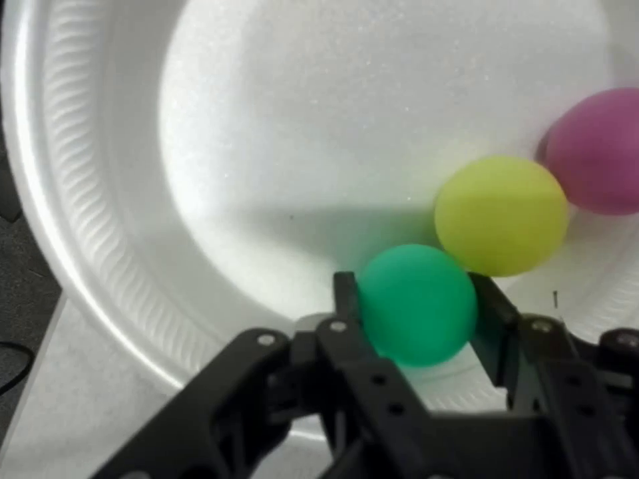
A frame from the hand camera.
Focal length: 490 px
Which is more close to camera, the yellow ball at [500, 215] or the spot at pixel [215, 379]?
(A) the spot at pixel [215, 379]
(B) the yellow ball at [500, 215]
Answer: A
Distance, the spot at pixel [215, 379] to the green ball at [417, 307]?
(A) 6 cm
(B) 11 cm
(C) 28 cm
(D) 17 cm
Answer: A
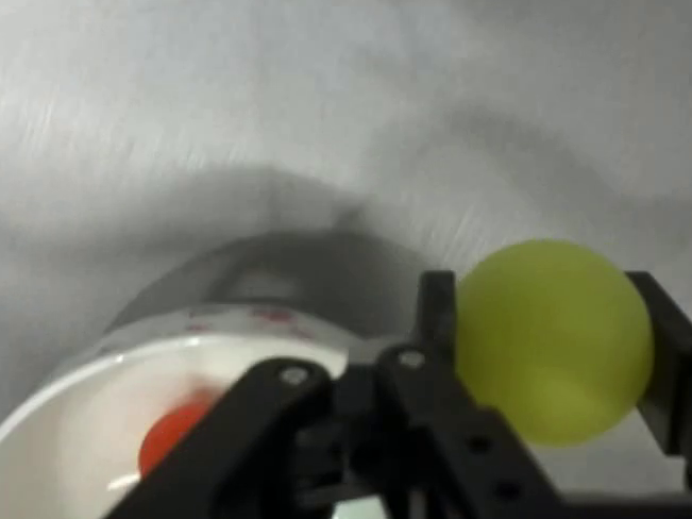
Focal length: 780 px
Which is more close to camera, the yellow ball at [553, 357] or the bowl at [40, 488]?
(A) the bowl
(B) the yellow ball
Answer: B
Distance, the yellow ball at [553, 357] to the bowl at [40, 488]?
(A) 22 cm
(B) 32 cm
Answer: A
